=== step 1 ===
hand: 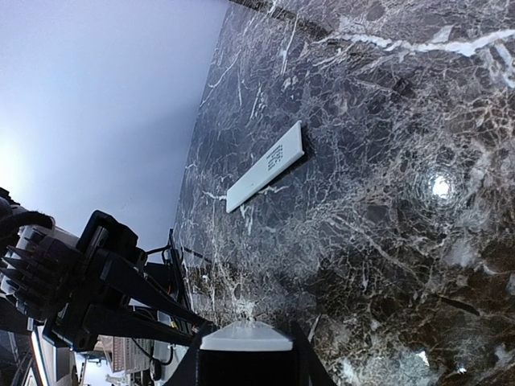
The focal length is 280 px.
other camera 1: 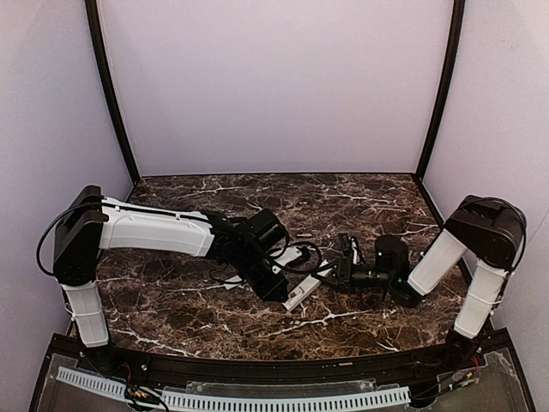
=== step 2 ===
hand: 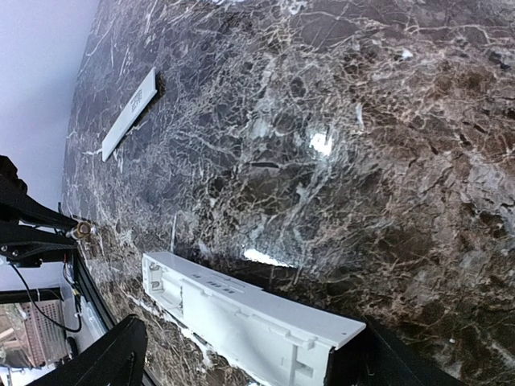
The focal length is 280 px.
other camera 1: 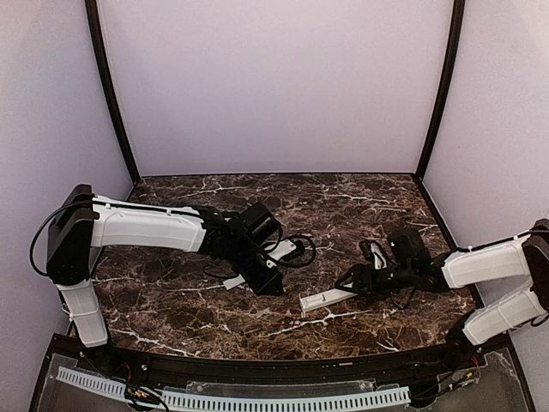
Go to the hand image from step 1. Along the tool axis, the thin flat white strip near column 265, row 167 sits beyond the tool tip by 6.3 in.
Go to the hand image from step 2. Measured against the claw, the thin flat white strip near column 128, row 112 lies left.
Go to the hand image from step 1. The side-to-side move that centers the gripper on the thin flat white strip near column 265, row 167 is 0.5 in right.
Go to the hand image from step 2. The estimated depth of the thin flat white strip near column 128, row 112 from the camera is 9.9 in.
